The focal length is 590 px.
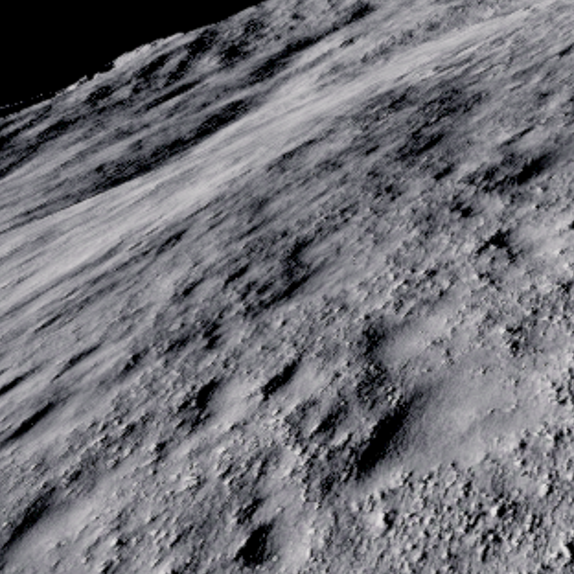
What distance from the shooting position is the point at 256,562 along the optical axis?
4.36m

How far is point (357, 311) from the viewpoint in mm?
7283

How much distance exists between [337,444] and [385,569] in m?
1.52

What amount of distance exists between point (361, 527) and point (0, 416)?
23.1ft

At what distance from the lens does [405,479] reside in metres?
4.38

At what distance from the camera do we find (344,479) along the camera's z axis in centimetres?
471

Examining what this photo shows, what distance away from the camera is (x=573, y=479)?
364 centimetres

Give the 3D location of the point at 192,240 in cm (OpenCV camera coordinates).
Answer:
(-202, -98, 1403)

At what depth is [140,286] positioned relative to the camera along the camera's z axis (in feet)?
40.8

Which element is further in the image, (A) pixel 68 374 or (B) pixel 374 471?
(A) pixel 68 374

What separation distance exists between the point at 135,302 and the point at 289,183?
5364 mm

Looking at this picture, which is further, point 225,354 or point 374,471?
point 225,354

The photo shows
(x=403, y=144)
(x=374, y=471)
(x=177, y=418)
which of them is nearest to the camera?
(x=374, y=471)

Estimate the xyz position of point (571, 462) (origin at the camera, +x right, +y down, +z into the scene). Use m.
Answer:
(1.99, 1.23, 3.77)

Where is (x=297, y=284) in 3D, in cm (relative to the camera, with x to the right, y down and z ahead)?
(20, -1, 896)

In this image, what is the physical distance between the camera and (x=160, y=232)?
16053 millimetres

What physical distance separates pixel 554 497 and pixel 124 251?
45.1 feet

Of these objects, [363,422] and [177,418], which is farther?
[177,418]

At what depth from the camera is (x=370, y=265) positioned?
27.4 ft

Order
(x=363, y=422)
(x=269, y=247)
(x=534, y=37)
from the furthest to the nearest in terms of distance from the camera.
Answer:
1. (x=534, y=37)
2. (x=269, y=247)
3. (x=363, y=422)

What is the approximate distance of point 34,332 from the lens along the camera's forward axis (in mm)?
12708

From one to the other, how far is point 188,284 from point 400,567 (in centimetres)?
816

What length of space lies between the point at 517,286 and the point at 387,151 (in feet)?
27.1
